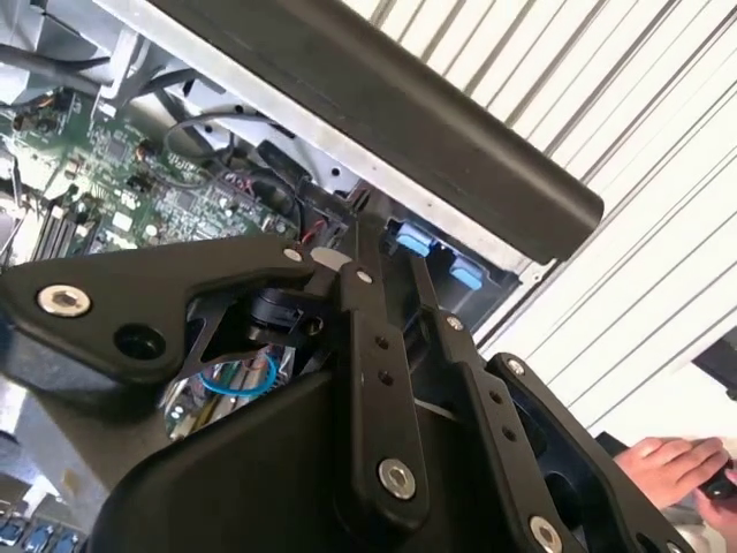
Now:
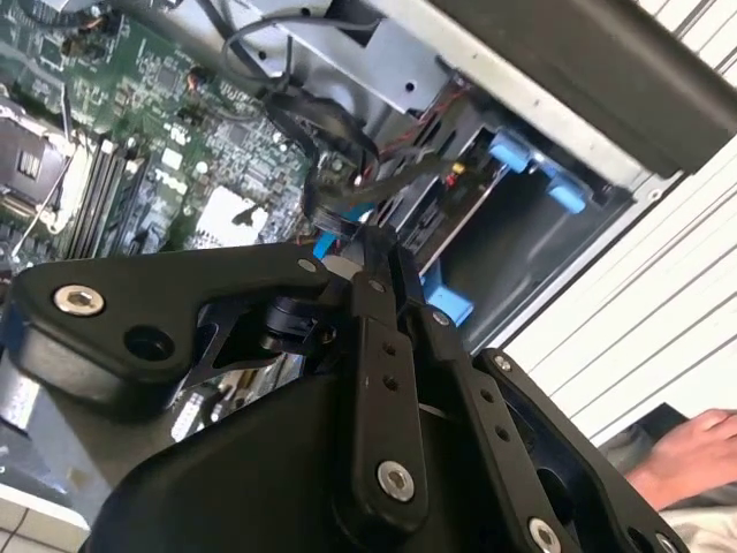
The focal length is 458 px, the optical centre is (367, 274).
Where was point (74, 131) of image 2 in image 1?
[24, 196]
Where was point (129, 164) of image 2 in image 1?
[79, 228]
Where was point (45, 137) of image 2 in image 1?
out of view
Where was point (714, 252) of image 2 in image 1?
[626, 300]
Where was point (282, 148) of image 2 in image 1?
[228, 213]
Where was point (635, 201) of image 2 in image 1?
[521, 282]
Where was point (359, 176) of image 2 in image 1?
[302, 239]
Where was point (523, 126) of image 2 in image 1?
[422, 221]
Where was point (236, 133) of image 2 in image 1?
[184, 198]
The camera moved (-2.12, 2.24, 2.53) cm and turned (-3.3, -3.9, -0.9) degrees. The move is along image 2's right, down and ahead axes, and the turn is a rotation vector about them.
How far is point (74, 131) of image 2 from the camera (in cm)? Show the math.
Same point in image 1: (24, 196)
Lens distortion: small
Without the rotation = (24, 196) rotated by (3.3, 3.9, 0.9) degrees = (68, 168)
Disparity in y = 168 - 131 = 37 px
Pixels from centre = 168 - 274 = -106 px
Depth = (focal length × move down - pixels from centre × move ahead) / disparity = (458 × 2.24 - (-106) × 2.53) / 37 = (1025.92 - (-268.18)) / 37 = 1294.1 / 37 = 35.0 cm
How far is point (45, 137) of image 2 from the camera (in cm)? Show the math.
Same point in image 1: out of view, so can't triangulate
Estimated depth ≈ 34.3 cm
